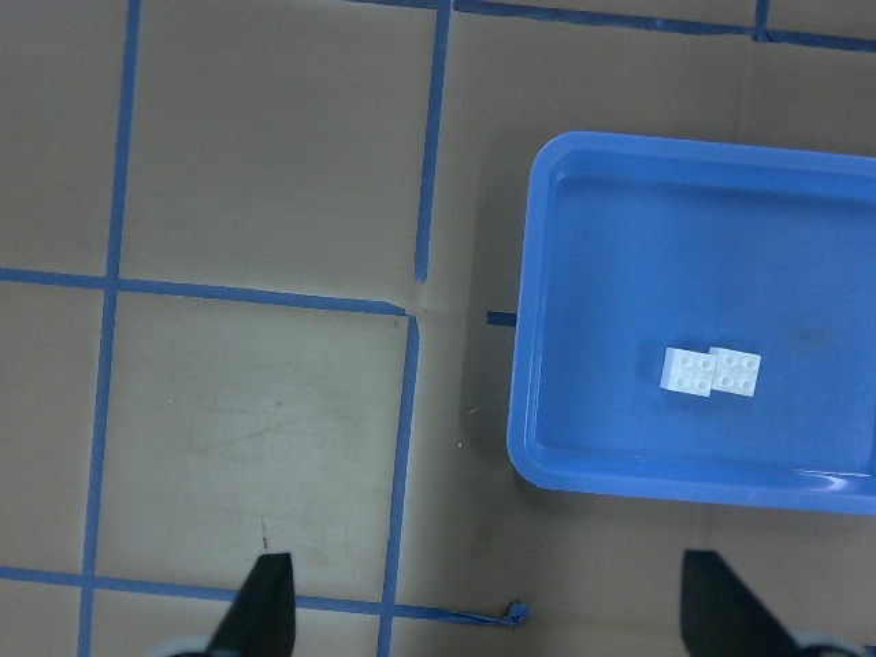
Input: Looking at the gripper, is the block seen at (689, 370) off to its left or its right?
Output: From the hand's current position, the block seen at (689, 370) is to the right.
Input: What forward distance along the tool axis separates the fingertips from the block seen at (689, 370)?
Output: The forward distance from the fingertips along the gripper's pointing direction to the block seen at (689, 370) is 32.0 cm.
